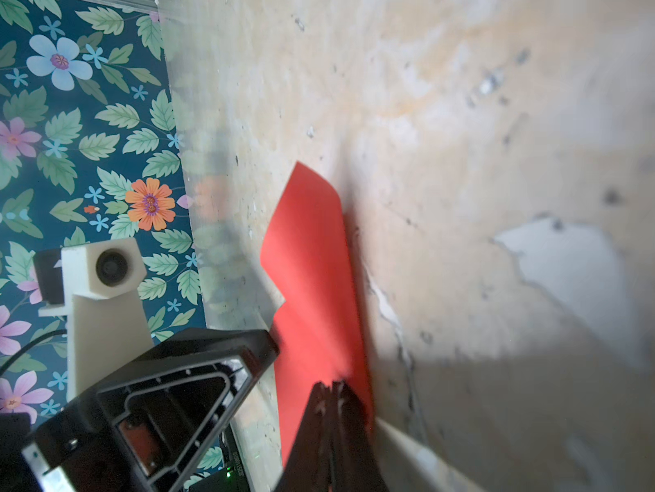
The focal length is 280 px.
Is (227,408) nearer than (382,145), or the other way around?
(382,145)

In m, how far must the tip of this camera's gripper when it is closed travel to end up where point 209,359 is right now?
0.062

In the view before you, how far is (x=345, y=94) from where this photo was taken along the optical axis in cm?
7.6

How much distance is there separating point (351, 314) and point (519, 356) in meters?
0.042

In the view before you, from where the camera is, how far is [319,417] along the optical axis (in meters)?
0.079

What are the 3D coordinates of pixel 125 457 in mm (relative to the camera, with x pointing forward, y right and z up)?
(136, -100, -97)

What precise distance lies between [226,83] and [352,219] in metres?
0.160

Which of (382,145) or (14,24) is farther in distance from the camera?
(14,24)

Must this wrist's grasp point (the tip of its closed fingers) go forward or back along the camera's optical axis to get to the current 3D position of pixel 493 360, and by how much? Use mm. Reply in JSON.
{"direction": "back", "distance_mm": 44}

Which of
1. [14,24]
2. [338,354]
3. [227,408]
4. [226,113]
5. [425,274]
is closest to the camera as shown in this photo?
[425,274]

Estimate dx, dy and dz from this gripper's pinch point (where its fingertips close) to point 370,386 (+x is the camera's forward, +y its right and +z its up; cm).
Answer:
(-1.0, 1.4, 0.8)

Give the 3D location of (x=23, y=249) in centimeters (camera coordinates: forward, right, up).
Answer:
(51.7, -58.1, -0.6)

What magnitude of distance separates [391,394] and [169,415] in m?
0.131

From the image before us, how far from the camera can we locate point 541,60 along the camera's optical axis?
0.129 ft

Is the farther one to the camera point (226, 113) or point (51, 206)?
point (51, 206)

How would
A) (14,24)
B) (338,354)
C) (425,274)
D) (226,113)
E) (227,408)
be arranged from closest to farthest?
(425,274) < (338,354) < (227,408) < (226,113) < (14,24)

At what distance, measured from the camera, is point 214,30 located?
192mm

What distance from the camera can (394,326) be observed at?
0.245 feet

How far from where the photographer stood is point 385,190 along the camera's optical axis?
0.224ft

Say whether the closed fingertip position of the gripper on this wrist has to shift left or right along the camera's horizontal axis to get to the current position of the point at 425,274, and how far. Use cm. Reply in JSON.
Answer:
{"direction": "right", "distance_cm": 2.3}

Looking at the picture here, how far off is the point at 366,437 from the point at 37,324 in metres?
0.757

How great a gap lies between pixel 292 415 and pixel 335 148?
0.117 meters

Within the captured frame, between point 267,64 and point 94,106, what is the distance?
63.8 centimetres

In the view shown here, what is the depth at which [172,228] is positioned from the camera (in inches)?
24.61

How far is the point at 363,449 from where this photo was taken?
0.213ft

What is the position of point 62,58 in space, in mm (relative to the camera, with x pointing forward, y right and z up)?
(511, -510, 335)

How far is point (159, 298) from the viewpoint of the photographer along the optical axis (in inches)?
24.68
